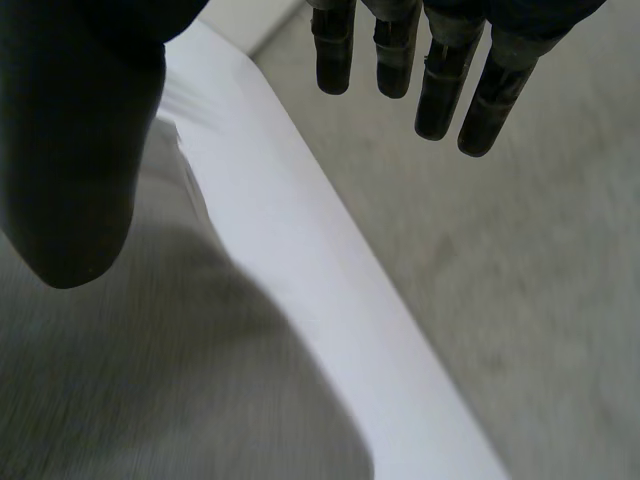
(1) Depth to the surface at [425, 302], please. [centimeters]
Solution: 64.2 cm
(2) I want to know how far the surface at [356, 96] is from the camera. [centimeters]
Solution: 74.1 cm
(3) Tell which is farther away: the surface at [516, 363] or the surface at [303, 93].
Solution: the surface at [303, 93]
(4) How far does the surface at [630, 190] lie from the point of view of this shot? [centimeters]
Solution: 51.8 cm
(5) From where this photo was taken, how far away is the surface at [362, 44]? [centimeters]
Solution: 74.5 cm
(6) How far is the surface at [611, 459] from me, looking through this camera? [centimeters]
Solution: 50.4 cm
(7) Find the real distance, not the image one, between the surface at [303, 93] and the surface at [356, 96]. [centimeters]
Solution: 12.3 cm
